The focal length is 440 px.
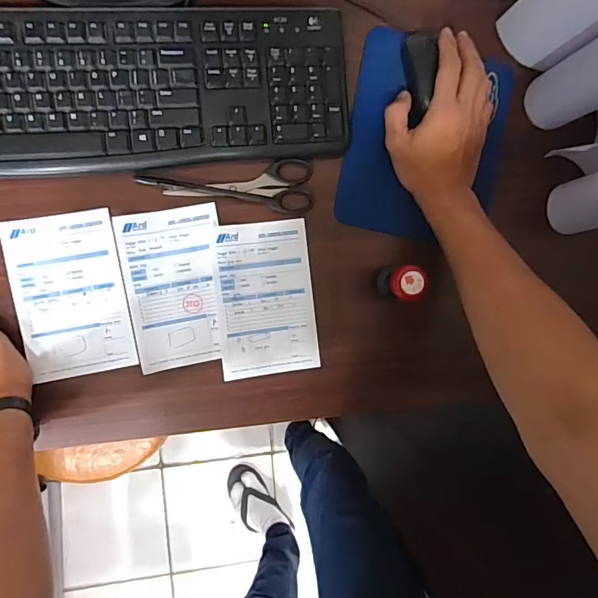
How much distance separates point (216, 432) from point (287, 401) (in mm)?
825

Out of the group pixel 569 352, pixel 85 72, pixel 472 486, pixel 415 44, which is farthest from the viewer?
pixel 472 486

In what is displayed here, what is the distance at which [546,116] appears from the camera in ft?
1.664

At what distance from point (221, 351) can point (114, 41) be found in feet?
1.061

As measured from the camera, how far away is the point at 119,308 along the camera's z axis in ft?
1.504

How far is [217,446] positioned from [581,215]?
1053mm

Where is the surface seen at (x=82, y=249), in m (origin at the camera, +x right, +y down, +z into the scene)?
(-0.221, -0.050, 0.455)

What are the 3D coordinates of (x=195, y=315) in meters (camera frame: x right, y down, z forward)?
(-0.110, 0.017, 0.474)

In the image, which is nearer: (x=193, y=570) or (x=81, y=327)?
(x=81, y=327)

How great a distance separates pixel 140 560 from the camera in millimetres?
1212

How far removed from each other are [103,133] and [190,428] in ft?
1.011

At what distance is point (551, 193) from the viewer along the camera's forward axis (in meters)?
0.516

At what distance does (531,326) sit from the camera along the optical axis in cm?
34.2

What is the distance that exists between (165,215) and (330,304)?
7.85 inches

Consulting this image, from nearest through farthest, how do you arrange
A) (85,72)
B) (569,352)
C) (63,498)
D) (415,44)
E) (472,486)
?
1. (569,352)
2. (85,72)
3. (415,44)
4. (472,486)
5. (63,498)

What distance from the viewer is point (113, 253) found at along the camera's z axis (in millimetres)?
457

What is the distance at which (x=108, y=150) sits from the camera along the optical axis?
1.432 ft

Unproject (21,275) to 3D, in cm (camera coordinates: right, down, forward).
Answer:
(-27.7, -2.3, 44.5)

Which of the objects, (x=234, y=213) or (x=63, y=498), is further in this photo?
(x=63, y=498)

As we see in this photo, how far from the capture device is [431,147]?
44.6cm

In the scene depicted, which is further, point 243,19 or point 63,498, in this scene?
point 63,498

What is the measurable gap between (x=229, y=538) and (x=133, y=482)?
315 millimetres

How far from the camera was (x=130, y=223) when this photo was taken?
0.451 m
